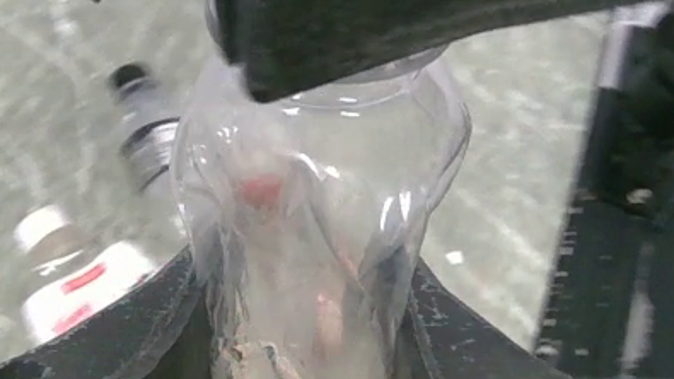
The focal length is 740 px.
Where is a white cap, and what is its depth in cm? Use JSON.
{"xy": [48, 219], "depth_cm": 47.5}
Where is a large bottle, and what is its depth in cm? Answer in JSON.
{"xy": [314, 171], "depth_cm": 9.9}
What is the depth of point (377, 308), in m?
0.108
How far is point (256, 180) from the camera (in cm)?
10.1
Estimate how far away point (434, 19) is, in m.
0.070
